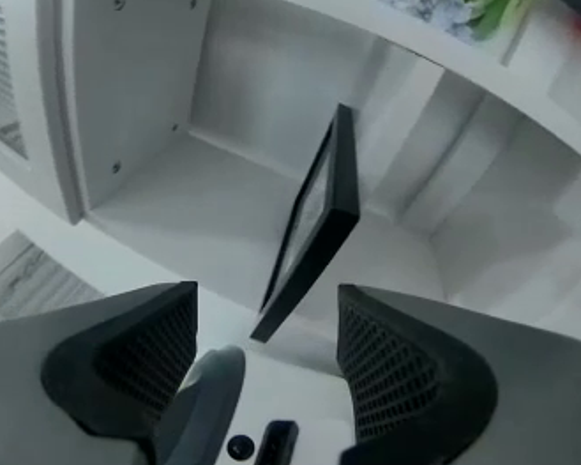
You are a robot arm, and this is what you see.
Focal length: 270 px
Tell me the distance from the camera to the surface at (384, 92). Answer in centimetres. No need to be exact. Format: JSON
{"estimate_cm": 16}
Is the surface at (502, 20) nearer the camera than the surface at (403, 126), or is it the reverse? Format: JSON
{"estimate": "surface at (403, 126)"}
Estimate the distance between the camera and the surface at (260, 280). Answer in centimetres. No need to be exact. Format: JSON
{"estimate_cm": 30}
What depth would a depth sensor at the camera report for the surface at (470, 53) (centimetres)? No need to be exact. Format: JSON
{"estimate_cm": 10}
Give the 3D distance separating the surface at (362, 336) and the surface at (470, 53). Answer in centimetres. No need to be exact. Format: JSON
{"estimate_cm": 14}
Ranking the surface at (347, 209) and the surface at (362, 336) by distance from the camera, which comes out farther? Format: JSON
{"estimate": "surface at (347, 209)"}
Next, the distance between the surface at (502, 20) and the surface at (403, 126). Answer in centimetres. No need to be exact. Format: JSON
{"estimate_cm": 19}
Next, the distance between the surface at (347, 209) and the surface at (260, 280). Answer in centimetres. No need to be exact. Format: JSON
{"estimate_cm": 20}
